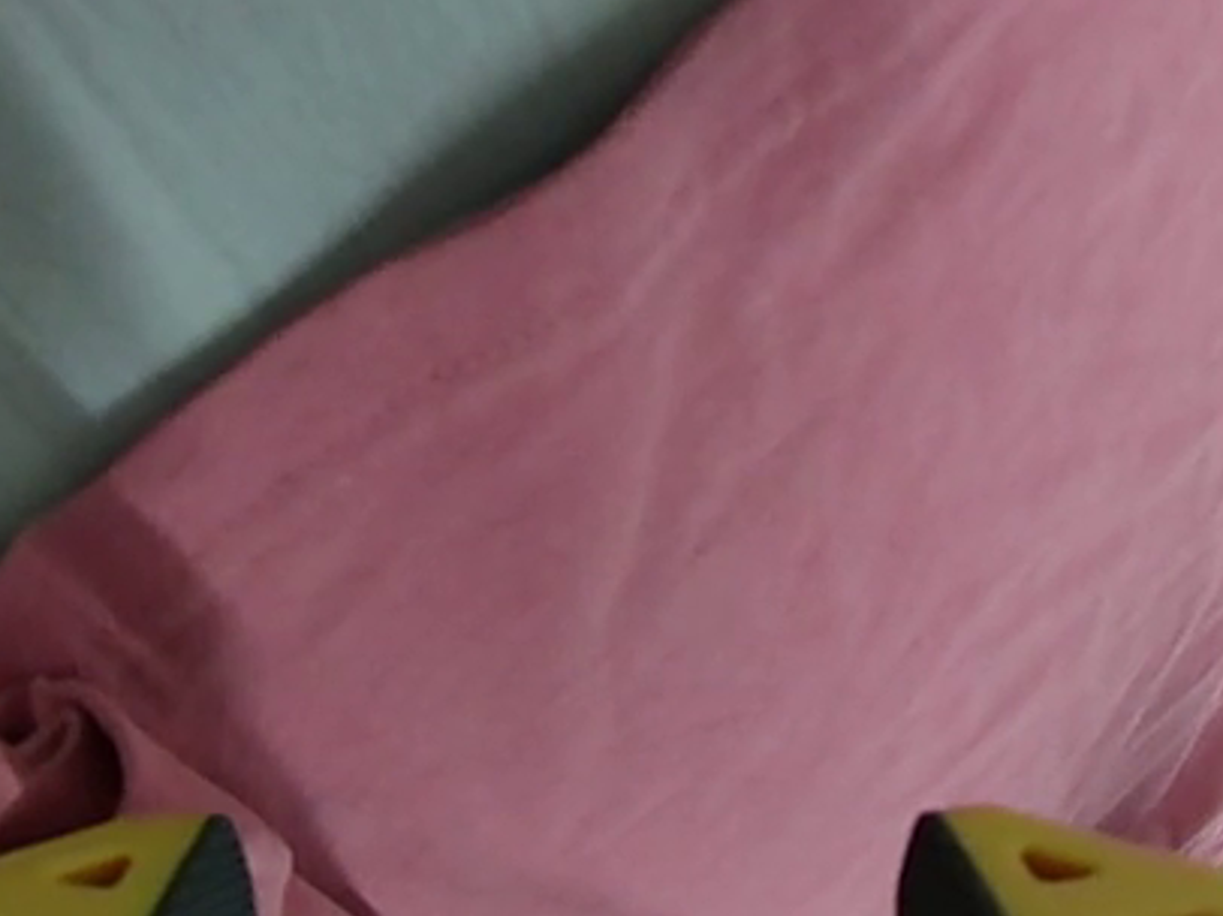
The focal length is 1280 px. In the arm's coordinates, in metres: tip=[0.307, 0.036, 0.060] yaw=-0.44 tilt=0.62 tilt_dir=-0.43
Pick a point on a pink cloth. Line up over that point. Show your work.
Pink cloth: pixel (890, 444)
Where the gripper would land: (260, 554)
Error right in the image ≈ 0.100 m
Error up in the image ≈ -0.024 m (measured parallel to the ground, though from here the point appears above the landing spot)
Image right, in the arm's axes = (cos(yaw), sin(yaw)) = (cos(-0.44), sin(-0.44)) = (0.905, -0.426)
Image up, in the arm's axes = (-sin(yaw), cos(yaw)) = (0.426, 0.905)
Move = error right * image right + error up * image up = 0.100 * (0.905, -0.426) + (-0.024) * (0.426, 0.905) = (0.080, -0.064) m
Goal = tip + move = (0.307, 0.036) + (0.080, -0.064) = (0.387, -0.028) m
Distance to move = sqrt(0.080^2 + (-0.064)^2) = 0.102 m
Lined up before moving (within 0.02 m)? 0.102 >= 0.02, so no
